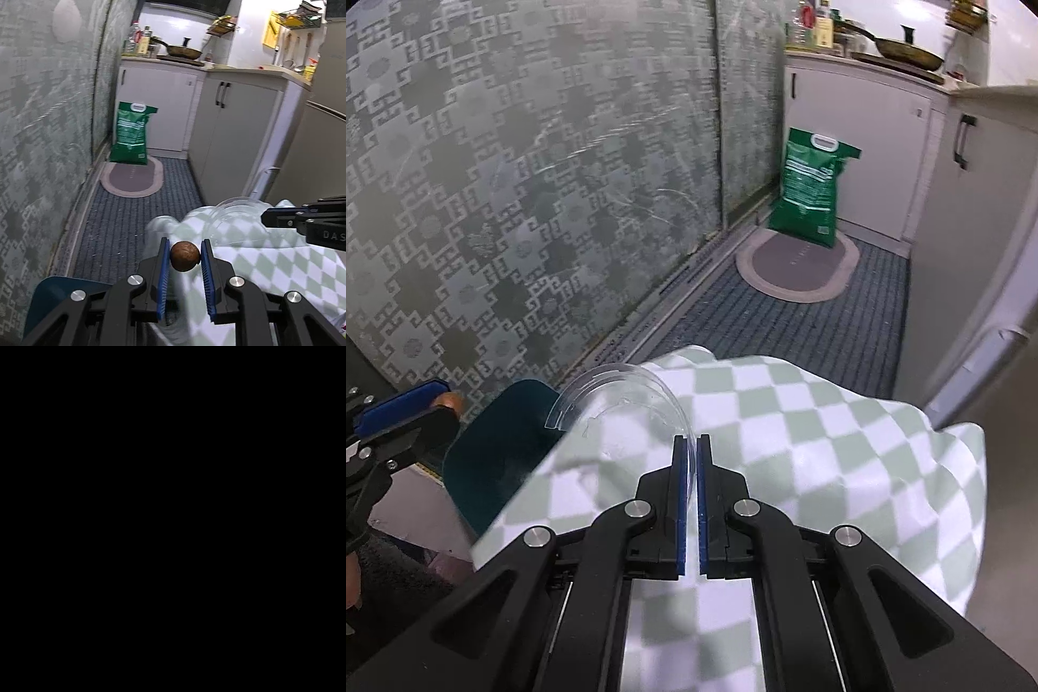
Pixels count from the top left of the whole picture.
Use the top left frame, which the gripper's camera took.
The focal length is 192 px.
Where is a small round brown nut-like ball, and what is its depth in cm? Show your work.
Location: (184, 256)
Endpoints: (184, 240), (184, 272)
Span in pixels = 272 - 240 = 32 px
True span: about 2.0 cm
Depth = focal length * true span / span in pixels = 192 * 2.0 / 32 = 12.0 cm
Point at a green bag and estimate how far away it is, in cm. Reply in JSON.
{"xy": [130, 132], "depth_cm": 119.2}
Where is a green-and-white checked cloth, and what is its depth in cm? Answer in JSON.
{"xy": [280, 264], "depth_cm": 23.9}
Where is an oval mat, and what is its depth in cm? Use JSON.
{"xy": [132, 179], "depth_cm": 112.3}
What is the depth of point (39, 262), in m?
0.370
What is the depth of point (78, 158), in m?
0.687
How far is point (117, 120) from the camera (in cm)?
115.1
